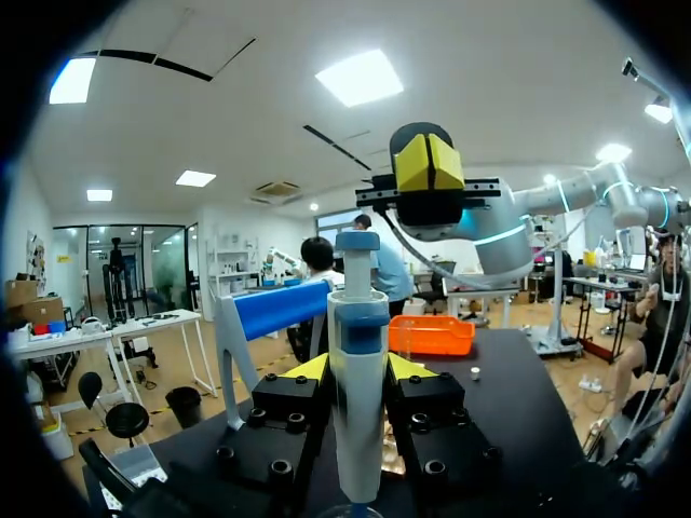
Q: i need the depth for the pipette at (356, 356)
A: About 0.09 meters from the camera.
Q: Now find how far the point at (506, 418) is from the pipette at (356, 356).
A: 0.44 meters or so.
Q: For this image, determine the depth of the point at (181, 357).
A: About 2.16 meters.
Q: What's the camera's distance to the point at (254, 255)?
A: That's 4.92 meters.
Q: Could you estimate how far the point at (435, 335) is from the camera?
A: Roughly 0.65 meters from the viewpoint.
